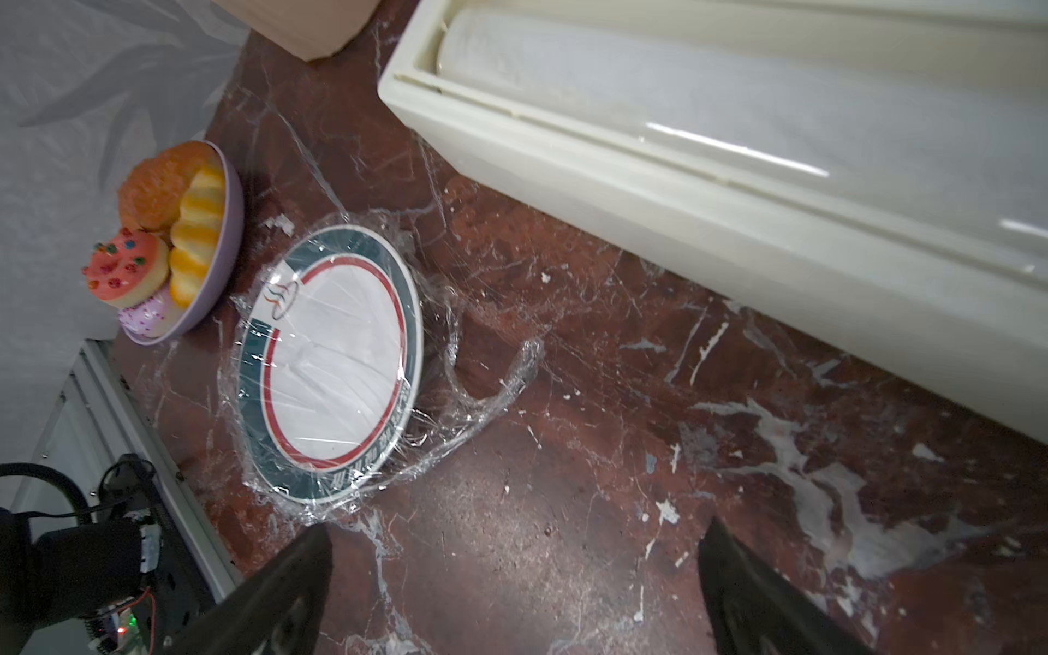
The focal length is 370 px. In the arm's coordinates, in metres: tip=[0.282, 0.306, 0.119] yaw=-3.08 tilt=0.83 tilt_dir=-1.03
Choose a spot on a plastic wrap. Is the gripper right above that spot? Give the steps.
Plastic wrap: at (347, 405)
Where the gripper would land: (606, 488)
Error right in the picture ~ -0.176 m
Error up in the picture ~ 0.041 m
Picture right, in the arm's axes = (cos(yaw), sin(yaw)) = (cos(-3.08), sin(-3.08)) = (-0.998, -0.062)
Picture up, in the arm's axes = (-sin(yaw), cos(yaw)) = (0.062, -0.998)
Move = error right * picture right + error up * picture up = -0.176 * (-0.998, -0.062) + 0.041 * (0.062, -0.998) = (0.178, -0.030) m
Goal = tip + move = (0.282, 0.306) + (0.178, -0.030) = (0.460, 0.276) m
Length of the move = sqrt(0.178**2 + (-0.030)**2) = 0.181 m
Lined up (within 0.02 m)? 0.181 >= 0.02, so no
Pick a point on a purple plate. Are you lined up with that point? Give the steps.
Purple plate: at (220, 271)
Where the gripper would land: (606, 488)
Error right in the picture ~ -0.328 m
Error up in the picture ~ 0.153 m
Picture right, in the arm's axes = (cos(yaw), sin(yaw)) = (cos(-3.08), sin(-3.08)) = (-0.998, -0.062)
Picture up, in the arm's axes = (-sin(yaw), cos(yaw)) = (0.062, -0.998)
Move = error right * picture right + error up * picture up = -0.328 * (-0.998, -0.062) + 0.153 * (0.062, -0.998) = (0.337, -0.132) m
Goal = tip + move = (0.282, 0.306) + (0.337, -0.132) = (0.619, 0.174) m
Length of the move = sqrt(0.337**2 + (-0.132)**2) = 0.362 m
Lined up (within 0.02 m)? 0.362 >= 0.02, so no
